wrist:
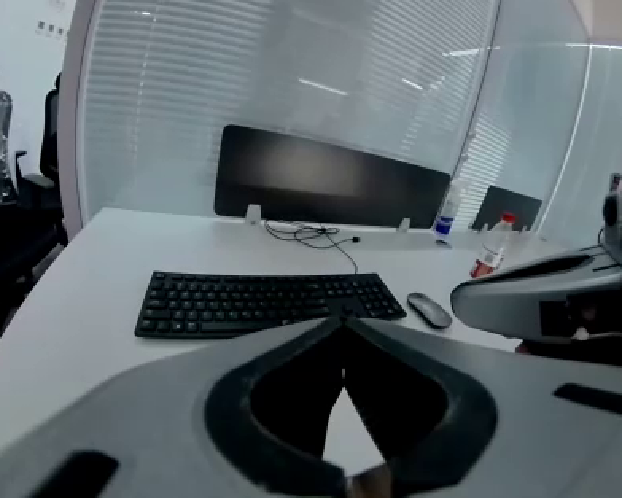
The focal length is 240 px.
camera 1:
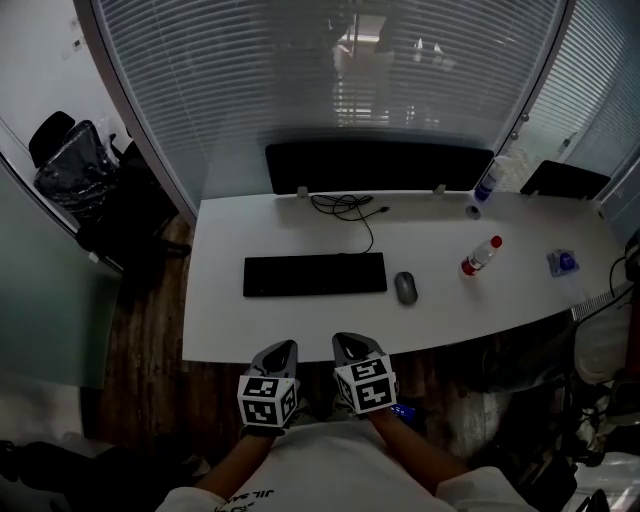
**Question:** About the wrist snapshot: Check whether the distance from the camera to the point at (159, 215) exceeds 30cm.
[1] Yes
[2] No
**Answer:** [1]

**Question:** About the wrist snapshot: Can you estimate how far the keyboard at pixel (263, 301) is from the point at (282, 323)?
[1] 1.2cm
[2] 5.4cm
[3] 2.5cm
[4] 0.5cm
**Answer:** [2]

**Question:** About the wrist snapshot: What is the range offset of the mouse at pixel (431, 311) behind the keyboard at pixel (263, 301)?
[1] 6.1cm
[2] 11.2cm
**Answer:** [1]

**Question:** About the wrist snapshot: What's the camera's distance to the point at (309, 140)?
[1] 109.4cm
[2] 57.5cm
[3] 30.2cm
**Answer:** [2]

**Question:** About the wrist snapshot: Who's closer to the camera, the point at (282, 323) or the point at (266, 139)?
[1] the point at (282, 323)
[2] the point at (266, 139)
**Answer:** [1]

